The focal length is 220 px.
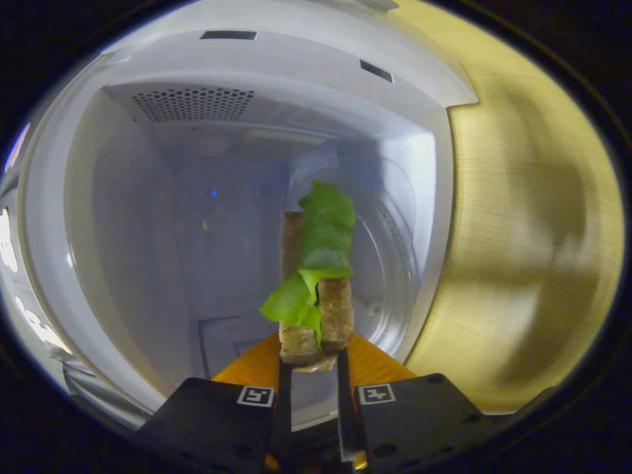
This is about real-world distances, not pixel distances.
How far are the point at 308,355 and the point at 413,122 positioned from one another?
0.523 feet

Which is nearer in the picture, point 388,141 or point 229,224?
point 388,141

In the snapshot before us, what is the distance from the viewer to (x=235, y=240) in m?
0.279

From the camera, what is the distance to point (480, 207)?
122 millimetres

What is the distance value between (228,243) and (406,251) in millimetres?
232

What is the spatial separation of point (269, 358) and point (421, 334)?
0.504 ft

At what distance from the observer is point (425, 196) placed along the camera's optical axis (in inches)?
4.80

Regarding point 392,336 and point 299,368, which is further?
point 392,336

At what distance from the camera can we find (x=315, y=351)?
94 mm

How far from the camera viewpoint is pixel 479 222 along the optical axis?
12.5 centimetres

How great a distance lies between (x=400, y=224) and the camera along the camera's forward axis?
0.140 meters

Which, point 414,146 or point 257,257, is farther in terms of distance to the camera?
point 257,257

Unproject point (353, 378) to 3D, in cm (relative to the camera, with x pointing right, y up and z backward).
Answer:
(1.7, -7.0, -7.0)

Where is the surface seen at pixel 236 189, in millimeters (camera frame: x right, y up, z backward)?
(-106, 73, -260)

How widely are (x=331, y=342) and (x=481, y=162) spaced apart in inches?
6.98

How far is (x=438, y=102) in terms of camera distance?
10.5 cm

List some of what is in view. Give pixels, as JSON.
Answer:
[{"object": "tabletop", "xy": [521, 216]}, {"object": "glass turntable", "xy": [394, 264]}]

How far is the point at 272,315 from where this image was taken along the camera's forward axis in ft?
0.333
